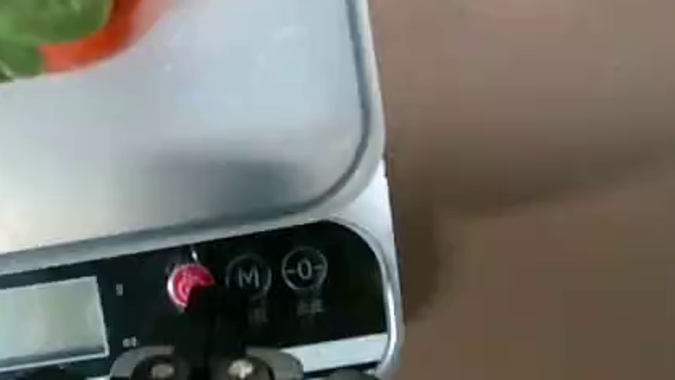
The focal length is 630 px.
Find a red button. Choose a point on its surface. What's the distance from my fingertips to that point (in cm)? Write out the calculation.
Where the fingertips would meet: at (221, 320), depth ≈ 15.6 cm
Red button: at (189, 277), depth ≈ 16.1 cm
Forward = object depth - fingertip depth = 16.1 - 15.6 = 0.5 cm
Right of the fingertips ≈ -0.8 cm
Down from the fingertips ≈ -1.0 cm
Straight-line distance = √(forward² + right² + down²) = √(0.5² + (-0.8)² + (-1.0)²) = 1.4 cm
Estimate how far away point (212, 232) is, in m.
0.148
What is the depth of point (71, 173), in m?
0.144
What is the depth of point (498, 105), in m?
0.180
